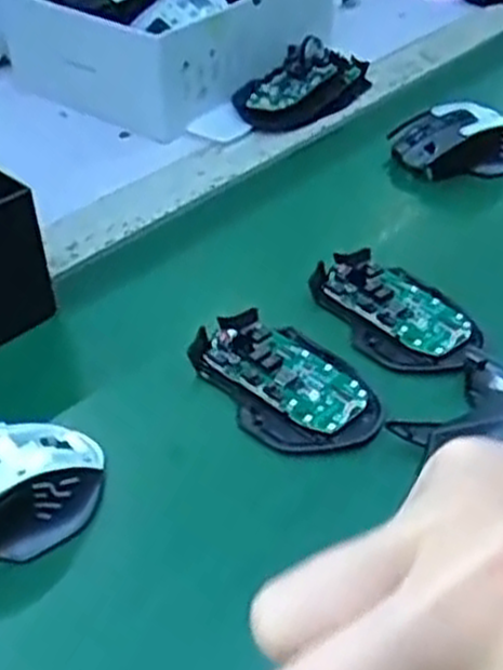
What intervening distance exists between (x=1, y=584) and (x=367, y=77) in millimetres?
575

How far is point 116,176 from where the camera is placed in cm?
67.7

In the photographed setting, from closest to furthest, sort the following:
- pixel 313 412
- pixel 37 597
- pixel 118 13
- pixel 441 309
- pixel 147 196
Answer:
1. pixel 37 597
2. pixel 313 412
3. pixel 441 309
4. pixel 147 196
5. pixel 118 13

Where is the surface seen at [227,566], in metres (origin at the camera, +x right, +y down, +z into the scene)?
(-0.011, 0.112, 0.419)

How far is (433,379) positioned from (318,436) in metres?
0.079

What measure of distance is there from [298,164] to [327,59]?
0.150 m

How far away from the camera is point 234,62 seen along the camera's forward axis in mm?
739

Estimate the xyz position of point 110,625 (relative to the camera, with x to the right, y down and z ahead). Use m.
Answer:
(-0.064, 0.133, 0.399)

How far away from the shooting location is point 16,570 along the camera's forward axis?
1.310 ft

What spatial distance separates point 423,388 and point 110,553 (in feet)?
0.622

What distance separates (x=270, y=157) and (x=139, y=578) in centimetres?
37.3

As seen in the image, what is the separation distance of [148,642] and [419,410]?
180 mm

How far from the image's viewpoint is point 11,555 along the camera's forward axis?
40.1 centimetres

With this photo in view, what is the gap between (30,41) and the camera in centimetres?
76.4

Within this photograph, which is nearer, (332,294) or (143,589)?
(143,589)

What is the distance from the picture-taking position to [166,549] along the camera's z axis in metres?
0.417

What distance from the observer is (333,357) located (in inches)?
19.79

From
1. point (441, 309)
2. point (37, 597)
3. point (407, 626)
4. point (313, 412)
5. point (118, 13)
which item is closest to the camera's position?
point (407, 626)

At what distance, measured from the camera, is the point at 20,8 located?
0.758m

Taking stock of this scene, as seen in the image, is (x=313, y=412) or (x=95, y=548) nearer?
(x=95, y=548)

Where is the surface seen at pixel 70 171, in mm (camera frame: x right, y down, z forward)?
(-139, -127, 682)

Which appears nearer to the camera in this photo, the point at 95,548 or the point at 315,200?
the point at 95,548

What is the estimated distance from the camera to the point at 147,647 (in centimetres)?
39.9
